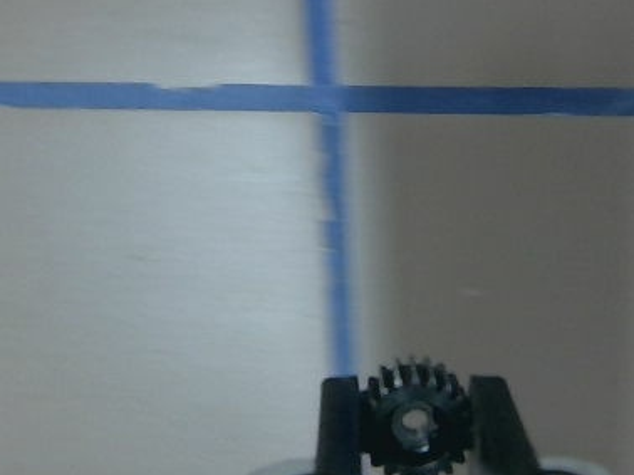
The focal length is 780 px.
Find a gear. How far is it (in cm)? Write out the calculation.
Pixel: (418, 415)
Edge pixels: (365, 422), (471, 419)
Size in the image = sqrt((471 - 365)^2 + (422 - 419)^2) = 106 px
Physical size ≈ 1.9 cm
Depth = focal length * physical size / size in the image = 780 * 1.9 / 106 = 14.0 cm
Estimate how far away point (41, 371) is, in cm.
33.0
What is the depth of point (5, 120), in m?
0.30
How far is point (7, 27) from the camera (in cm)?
28.9
